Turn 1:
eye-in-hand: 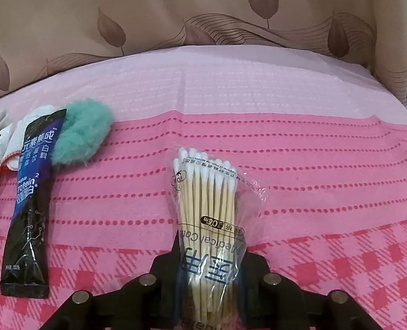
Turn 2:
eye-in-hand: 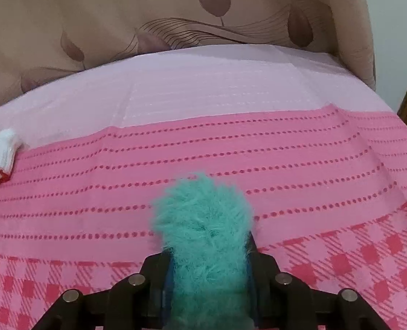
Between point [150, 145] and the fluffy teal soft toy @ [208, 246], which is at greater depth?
point [150, 145]

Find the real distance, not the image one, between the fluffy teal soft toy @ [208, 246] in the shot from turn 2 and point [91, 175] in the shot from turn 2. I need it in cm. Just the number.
11.6

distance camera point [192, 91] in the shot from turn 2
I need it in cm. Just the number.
24.0

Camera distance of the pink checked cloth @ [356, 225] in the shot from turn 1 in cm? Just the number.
12.2

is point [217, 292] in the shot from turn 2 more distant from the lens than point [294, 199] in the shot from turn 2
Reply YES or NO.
NO.

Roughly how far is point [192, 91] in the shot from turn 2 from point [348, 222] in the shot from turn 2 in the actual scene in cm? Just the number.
20.0

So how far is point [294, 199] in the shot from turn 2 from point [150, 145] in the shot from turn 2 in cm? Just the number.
11.9

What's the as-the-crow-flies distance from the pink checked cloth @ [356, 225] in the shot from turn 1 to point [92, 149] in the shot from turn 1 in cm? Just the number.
20.6

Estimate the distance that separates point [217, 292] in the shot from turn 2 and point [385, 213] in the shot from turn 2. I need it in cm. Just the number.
13.2

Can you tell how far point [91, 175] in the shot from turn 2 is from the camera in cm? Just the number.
16.4

